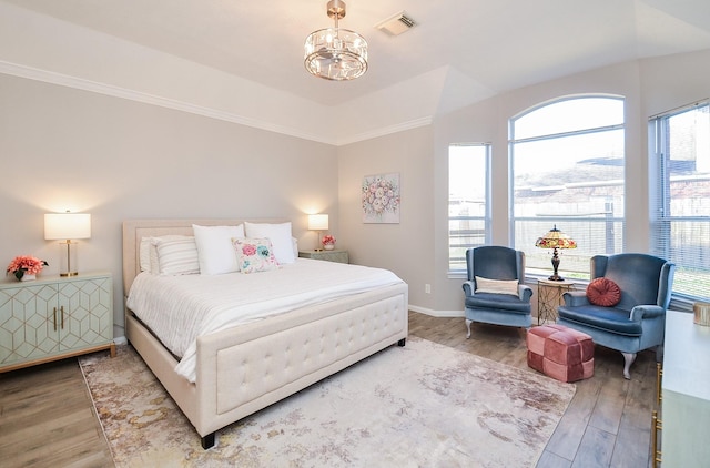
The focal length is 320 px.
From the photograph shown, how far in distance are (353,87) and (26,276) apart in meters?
3.69

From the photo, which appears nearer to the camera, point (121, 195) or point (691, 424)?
point (691, 424)

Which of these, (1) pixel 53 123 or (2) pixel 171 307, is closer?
(2) pixel 171 307

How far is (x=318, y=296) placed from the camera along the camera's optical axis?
2.38 metres

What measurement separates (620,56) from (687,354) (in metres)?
2.98

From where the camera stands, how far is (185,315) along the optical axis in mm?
2016

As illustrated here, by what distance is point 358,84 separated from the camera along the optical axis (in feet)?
12.7

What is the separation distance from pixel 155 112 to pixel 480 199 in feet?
13.2

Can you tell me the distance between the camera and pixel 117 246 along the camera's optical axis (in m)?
3.21

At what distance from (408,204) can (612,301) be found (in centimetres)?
241

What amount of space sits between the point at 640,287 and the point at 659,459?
1886 mm

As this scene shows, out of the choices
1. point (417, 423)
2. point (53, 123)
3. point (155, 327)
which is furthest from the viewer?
point (53, 123)

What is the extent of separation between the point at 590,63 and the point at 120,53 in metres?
4.65

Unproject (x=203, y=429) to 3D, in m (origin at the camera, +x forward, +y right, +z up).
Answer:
(1.70, -0.81, -1.05)

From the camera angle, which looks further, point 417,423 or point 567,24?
point 567,24

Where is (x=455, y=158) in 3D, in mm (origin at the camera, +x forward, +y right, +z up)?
(4285, 1357, 1027)

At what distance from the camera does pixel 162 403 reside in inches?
84.7

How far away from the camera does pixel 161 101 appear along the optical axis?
3418mm

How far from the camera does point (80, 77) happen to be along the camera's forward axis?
2924 mm

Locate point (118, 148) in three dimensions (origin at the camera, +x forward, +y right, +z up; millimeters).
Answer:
(3178, -2374, 862)

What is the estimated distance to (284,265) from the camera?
3.53 metres

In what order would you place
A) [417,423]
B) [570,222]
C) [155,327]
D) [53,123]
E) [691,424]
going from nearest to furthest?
1. [691,424]
2. [417,423]
3. [155,327]
4. [53,123]
5. [570,222]

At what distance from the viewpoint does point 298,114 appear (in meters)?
4.49
